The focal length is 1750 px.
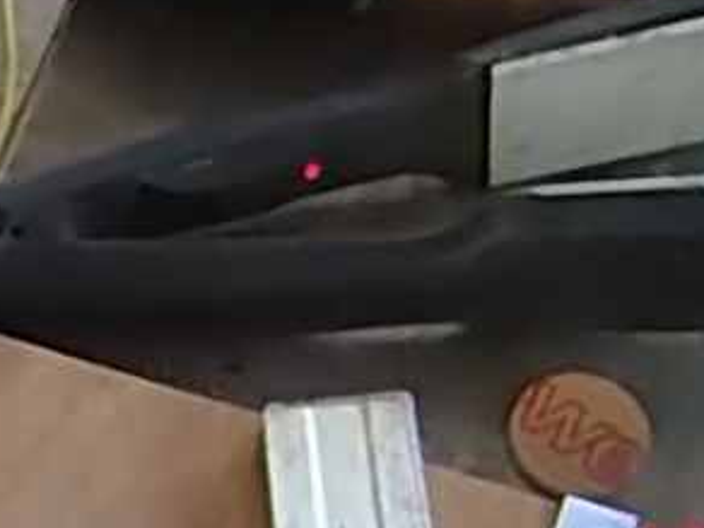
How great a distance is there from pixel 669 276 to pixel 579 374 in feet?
0.117

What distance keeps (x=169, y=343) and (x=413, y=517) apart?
82 millimetres

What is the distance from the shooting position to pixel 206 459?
39.7 cm

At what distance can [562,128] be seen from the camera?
17.56 inches

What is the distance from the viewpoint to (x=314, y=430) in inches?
15.34

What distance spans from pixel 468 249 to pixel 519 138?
0.161 feet

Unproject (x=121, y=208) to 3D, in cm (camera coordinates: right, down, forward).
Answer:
(-5.7, -1.4, 43.2)

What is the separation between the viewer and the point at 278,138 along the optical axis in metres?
0.431

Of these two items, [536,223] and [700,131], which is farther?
[700,131]

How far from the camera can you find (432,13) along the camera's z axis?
493mm

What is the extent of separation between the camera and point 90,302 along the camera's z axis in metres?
0.423

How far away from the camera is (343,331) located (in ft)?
1.426

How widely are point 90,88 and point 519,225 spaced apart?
0.575 feet

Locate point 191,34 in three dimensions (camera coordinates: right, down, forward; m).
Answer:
(-0.046, -0.065, 0.499)

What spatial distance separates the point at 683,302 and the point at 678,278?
0.037 feet

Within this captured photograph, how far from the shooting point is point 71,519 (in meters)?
0.388

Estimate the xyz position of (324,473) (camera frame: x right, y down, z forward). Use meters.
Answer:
(-0.006, 0.046, 0.386)

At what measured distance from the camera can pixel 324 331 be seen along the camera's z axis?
0.432m

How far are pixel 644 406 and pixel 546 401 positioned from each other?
0.025 metres
